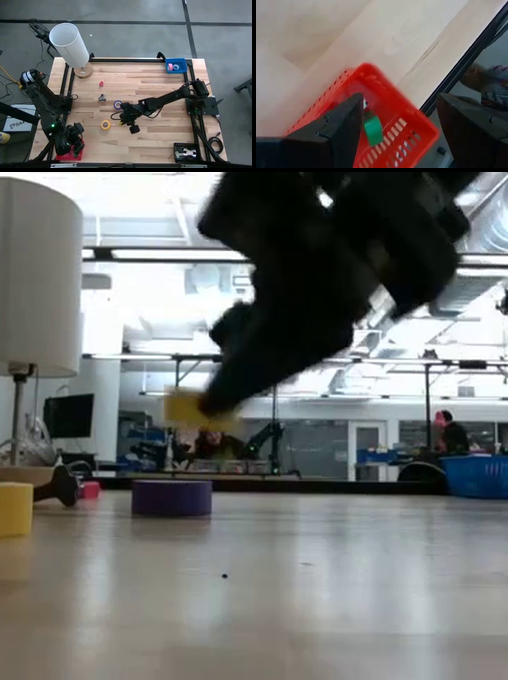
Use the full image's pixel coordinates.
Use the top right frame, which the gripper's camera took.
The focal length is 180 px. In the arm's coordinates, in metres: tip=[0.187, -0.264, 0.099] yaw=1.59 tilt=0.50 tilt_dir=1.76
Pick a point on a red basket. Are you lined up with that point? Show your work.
Red basket: at (377, 72)
Going straight down, the gripper lands at: (351, 67)
Gap right in the picture ≈ 0.001 m
Gap up in the picture ≈ 0.010 m (as if seen from straight overhead; perspective puts the point's pixel below the landing spot)
Picture right, in the arm's axes = (cos(yaw), sin(yaw)) = (cos(1.59), sin(1.59)) = (-0.019, 1.000)
Picture up, in the arm's axes = (-sin(yaw), cos(yaw)) = (-1.000, -0.019)
Move = gap right × picture right + gap up × picture up = 0.001 × (-0.019, 1.000) + 0.010 × (-1.000, -0.019) = (-0.010, 0.001) m
Goal = tip + move = (0.187, -0.264) + (-0.010, 0.001) = (0.177, -0.263) m
Length of the move = √((-0.010)² + 0.001²) = 0.010 m
Lined up (within 0.02 m)? 0.010 < 0.02, so yes
